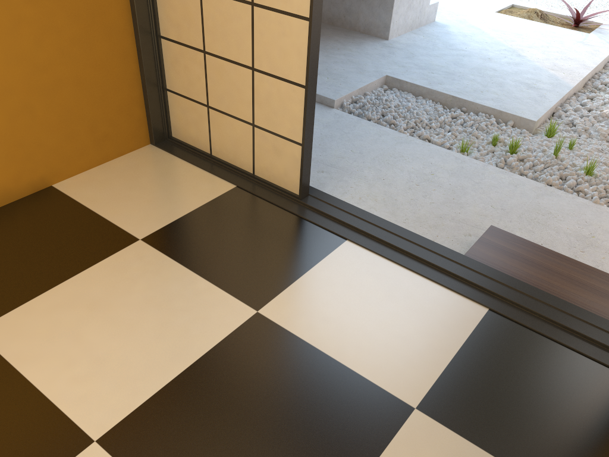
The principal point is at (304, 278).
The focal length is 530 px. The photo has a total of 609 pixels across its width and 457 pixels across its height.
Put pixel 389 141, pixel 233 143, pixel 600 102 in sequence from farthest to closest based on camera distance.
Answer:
pixel 600 102 → pixel 389 141 → pixel 233 143

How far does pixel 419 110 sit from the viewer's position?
3.74 metres

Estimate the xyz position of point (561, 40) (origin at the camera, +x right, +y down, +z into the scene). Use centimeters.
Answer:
(251, -232, 511)

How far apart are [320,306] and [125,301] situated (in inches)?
28.4

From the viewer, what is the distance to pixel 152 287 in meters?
2.01

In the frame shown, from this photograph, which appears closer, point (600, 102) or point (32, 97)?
point (32, 97)

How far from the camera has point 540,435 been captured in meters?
1.61

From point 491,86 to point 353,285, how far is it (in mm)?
2772

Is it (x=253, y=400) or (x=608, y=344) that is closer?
(x=253, y=400)

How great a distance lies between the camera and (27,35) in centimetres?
212

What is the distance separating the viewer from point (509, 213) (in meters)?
2.79

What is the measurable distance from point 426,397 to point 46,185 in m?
1.98

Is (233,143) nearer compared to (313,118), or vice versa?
(313,118)

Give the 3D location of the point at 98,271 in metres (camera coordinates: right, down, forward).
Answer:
(-0.81, -0.03, 2.06)

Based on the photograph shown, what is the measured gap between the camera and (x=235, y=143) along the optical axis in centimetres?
261

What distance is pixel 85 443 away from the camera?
1499mm

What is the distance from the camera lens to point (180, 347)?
179cm

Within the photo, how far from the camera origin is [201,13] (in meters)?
2.32

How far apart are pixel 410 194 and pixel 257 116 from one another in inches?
38.0

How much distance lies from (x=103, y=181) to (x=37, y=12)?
753 millimetres

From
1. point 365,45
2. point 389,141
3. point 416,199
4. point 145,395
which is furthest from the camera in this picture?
point 365,45

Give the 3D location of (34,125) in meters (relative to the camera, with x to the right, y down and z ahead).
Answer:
(-1.19, -0.67, 2.31)

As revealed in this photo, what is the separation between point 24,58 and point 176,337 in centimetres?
135
